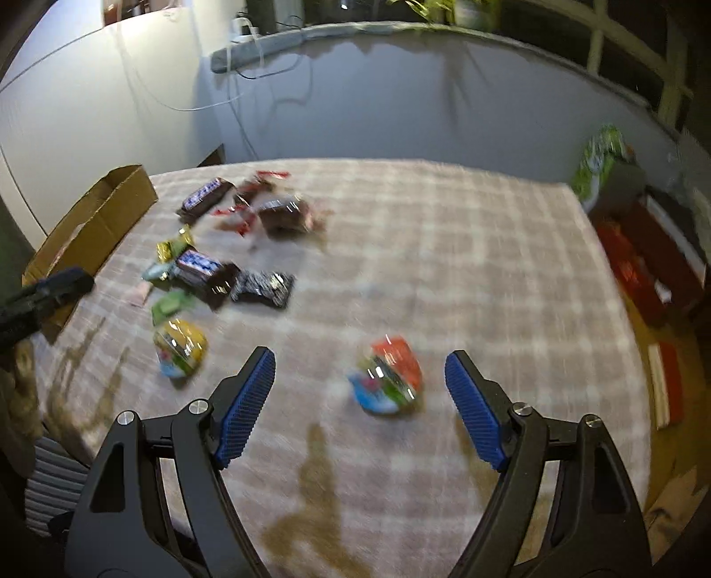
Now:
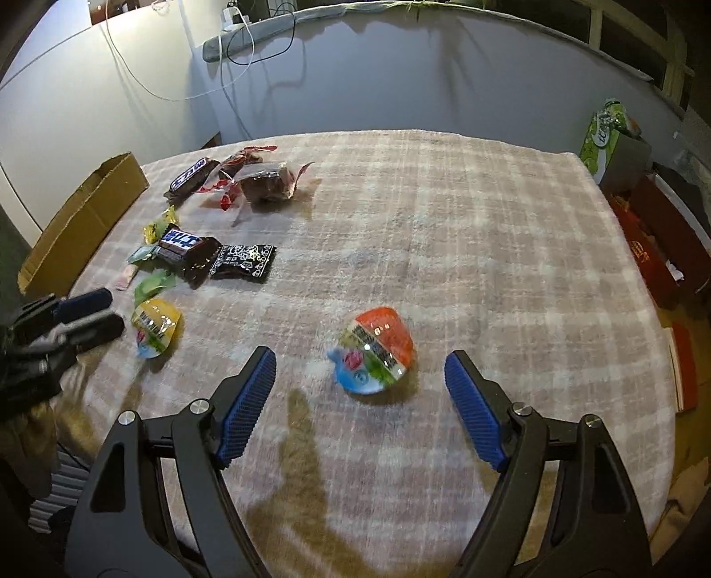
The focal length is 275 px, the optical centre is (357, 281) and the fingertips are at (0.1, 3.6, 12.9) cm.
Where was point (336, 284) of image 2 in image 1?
[351, 314]
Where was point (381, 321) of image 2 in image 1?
[392, 347]
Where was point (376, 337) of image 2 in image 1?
[387, 361]
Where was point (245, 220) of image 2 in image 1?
[261, 247]
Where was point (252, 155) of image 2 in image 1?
[265, 181]
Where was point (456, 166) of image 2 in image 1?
[458, 202]
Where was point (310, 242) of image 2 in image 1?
[325, 273]
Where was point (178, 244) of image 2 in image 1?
[197, 267]
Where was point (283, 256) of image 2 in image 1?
[301, 285]
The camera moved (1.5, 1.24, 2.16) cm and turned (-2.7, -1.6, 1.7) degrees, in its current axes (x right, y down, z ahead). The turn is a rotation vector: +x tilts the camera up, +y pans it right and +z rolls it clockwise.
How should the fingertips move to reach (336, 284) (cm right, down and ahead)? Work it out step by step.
In image 1: (351, 314)
Lens distortion: small
Corrected for the turn = (351, 314) rotated by (2.7, 1.6, -1.7) degrees = (359, 301)
Shift in x = 359 - 336 = 23 px
Pixels from centre = 359 - 357 = 2 px
Depth = (focal length × move right - pixels from centre × move ahead) / shift = (275 × 1.5 - 2 × 2.16) / 23 = (412.5 - 4.32) / 23 = 408.18 / 23 = 17.7 cm
Right of the camera = (x - centre x) × depth / focal length = (336 - 357) × 17.7 / 275 = -1.4 cm
Down from the camera = (y - centre y) × depth / focal length = (284 - 281) × 17.7 / 275 = 0.2 cm
From the fingertips = (right, down, depth) - fingertips = (-1.4, 0.2, 17.7) - (0.1, 3.6, 12.9) = (-1.5, -3.4, 4.8) cm
Would the fingertips close on that exact spot? no
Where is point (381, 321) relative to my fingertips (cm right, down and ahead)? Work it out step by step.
In image 1: (392, 347)
Lens distortion: too large to triangulate
Depth by eye ≈ 13.5 cm
Right of the camera = (x - centre x) × depth / focal length = (381 - 357) × 13.5 / 275 = 1.2 cm
Down from the camera = (y - centre y) × depth / focal length = (321 - 281) × 13.5 / 275 = 2.0 cm
From the fingertips = (right, down, depth) - fingertips = (1.2, 2.0, 13.5) - (0.1, 3.6, 12.9) = (1.1, -1.6, 0.6) cm
Would the fingertips close on that exact spot? maybe
